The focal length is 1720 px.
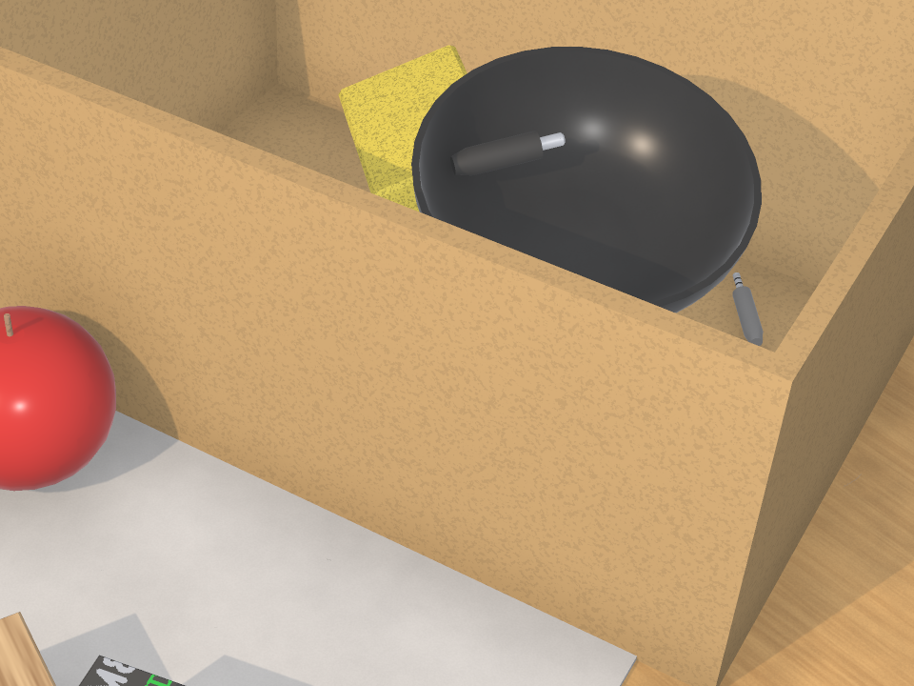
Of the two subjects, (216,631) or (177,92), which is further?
(177,92)

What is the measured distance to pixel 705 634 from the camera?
0.647m

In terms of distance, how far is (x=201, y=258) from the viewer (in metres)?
0.667

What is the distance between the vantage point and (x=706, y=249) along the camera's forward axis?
0.703 m

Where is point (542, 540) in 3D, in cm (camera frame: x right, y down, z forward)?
(3.3, 7.6, 66.4)

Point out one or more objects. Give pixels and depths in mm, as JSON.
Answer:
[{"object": "bowl", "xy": [614, 178], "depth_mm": 738}]

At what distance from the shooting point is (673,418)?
1.931 ft

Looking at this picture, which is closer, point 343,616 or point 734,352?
point 734,352

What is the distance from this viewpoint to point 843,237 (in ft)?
2.693

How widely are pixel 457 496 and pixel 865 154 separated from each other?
10.36 inches

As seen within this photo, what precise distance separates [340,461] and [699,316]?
215 millimetres

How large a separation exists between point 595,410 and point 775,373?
76 mm

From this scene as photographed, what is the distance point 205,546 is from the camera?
2.318 feet

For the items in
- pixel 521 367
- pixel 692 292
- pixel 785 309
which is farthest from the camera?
pixel 785 309

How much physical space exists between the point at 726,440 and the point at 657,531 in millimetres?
60

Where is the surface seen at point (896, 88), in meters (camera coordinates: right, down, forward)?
(0.194, -0.112, 0.759)

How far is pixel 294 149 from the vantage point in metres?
0.908

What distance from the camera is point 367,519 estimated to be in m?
0.714
